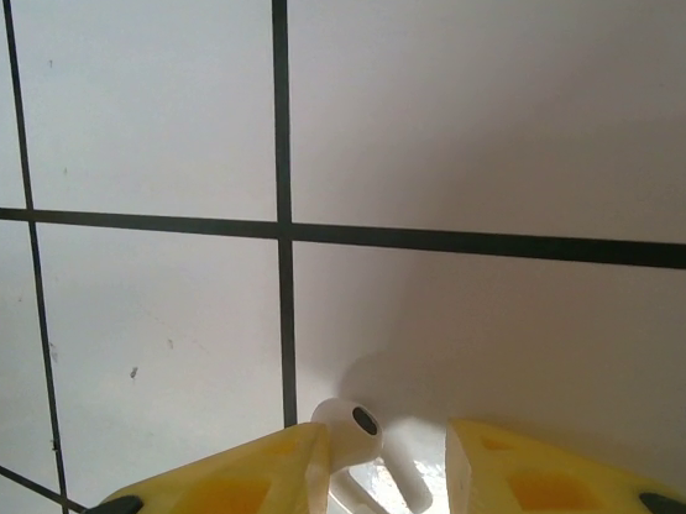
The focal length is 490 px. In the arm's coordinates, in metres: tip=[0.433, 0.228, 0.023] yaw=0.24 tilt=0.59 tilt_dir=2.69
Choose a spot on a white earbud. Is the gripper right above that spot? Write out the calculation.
White earbud: at (356, 433)
Where the gripper would land: (407, 427)
Offset right in the image ≈ -0.008 m
Offset up in the image ≈ 0.000 m
Image right, in the arm's axes = (cos(yaw), sin(yaw)) = (cos(0.24), sin(0.24)) = (0.971, 0.238)
Image up, in the arm's axes = (-sin(yaw), cos(yaw)) = (-0.238, 0.971)
Move = offset right · image right + offset up · image up = -0.008 · (0.971, 0.238) + 0.000 · (-0.238, 0.971) = (-0.008, -0.002) m
New position = tip + move = (0.433, 0.228) + (-0.008, -0.002) = (0.425, 0.226) m
Distance to move = √((-0.008)² + (-0.002)²) = 0.008 m
Lined up (within 0.02 m)? 0.008 < 0.02, so yes
